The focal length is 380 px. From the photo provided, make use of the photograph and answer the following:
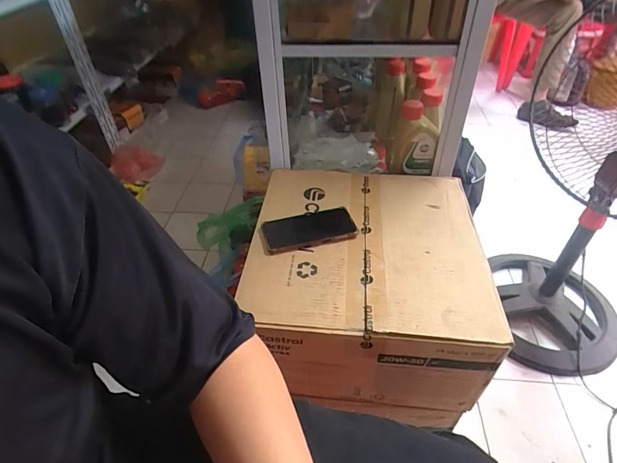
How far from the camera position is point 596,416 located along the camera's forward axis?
3.006ft

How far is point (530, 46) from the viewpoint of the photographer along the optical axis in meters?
2.242

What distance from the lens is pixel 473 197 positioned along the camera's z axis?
1411 mm

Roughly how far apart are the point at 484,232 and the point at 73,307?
1.847 metres

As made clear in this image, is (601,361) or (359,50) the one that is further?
(601,361)

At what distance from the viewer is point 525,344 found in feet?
3.387

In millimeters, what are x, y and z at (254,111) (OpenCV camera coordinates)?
(-312, -698, 2202)

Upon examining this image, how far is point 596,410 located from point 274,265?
0.901m

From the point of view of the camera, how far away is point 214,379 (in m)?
0.295

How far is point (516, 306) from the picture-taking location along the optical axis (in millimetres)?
1096

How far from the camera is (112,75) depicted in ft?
5.881

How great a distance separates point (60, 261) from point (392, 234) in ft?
1.878

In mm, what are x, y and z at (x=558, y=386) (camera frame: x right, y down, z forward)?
(639, 395, 968)

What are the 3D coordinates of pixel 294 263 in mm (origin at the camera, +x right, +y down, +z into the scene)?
(-24, 54, 641)

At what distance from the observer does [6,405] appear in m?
0.174

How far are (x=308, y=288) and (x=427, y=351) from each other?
199 millimetres

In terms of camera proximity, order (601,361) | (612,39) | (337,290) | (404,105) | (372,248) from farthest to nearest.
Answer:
(612,39) → (601,361) → (404,105) → (372,248) → (337,290)

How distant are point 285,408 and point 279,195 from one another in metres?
0.545

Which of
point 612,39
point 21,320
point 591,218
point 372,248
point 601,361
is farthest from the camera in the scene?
point 612,39

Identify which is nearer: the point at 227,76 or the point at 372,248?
the point at 372,248

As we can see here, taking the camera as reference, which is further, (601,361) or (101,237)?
(601,361)

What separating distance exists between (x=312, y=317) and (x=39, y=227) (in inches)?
16.51

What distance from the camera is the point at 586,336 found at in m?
1.005
